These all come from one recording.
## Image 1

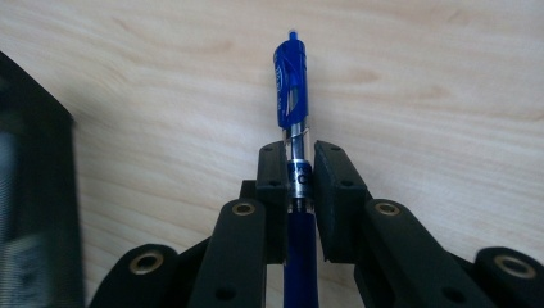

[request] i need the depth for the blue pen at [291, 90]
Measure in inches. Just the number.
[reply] 4.9
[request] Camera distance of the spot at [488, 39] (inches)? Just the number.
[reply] 6.3
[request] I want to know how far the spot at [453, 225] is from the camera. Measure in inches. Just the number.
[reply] 4.7
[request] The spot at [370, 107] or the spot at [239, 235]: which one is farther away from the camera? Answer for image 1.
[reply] spot at [370, 107]
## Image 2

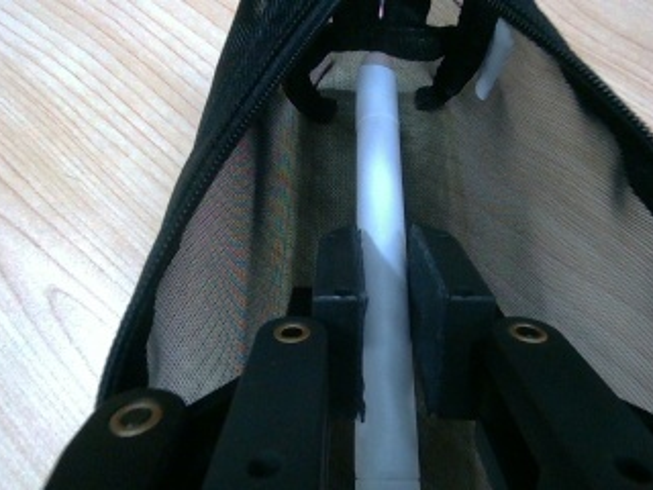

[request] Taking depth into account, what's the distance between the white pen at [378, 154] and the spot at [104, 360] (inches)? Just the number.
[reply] 4.1
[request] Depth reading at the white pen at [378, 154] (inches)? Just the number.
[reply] 4.9
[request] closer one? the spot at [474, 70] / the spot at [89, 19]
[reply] spot at [474, 70]
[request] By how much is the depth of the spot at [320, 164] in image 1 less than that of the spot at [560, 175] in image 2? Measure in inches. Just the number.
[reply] 2.3
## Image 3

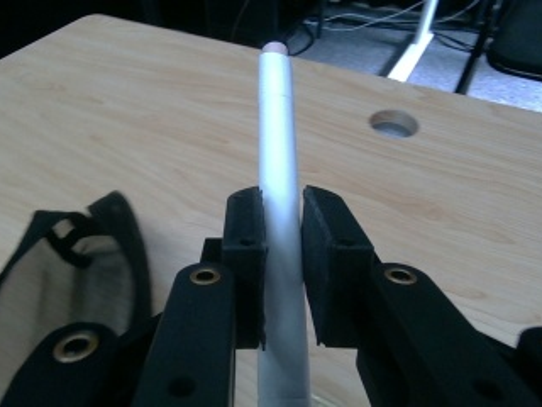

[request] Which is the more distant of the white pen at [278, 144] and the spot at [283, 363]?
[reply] white pen at [278, 144]
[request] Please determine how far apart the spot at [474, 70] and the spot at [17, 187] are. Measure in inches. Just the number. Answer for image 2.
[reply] 6.3
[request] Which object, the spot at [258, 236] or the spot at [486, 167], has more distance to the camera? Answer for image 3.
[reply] spot at [486, 167]
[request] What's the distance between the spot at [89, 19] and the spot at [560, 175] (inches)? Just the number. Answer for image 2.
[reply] 7.4
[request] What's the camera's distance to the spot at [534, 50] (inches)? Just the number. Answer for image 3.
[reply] 32.8
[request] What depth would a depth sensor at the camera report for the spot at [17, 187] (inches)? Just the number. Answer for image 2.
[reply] 6.2
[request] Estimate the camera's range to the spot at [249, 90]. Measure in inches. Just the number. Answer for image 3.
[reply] 17.4
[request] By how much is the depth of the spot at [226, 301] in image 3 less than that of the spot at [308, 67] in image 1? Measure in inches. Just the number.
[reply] 3.9
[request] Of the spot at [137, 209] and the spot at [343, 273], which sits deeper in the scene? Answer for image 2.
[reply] spot at [137, 209]
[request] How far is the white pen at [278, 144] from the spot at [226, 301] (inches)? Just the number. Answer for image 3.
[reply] 2.6
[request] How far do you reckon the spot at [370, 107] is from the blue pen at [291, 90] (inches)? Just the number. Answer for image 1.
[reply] 2.0
